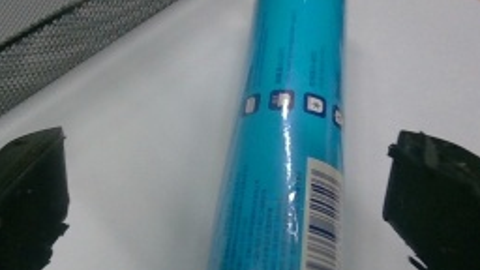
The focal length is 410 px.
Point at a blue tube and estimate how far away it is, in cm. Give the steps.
Location: (291, 180)
Endpoints: (228, 164), (341, 168)
Size in the image = √((341 − 228)² + (168 − 164)²) = 113 px
Physical size ≈ 5.1 cm
Distance from the camera = focal length × physical size / size in the image = 410 × 5.1 / 113 = 18.5 cm
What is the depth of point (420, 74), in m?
0.270
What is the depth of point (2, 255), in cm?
6.8
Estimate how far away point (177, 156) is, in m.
0.241
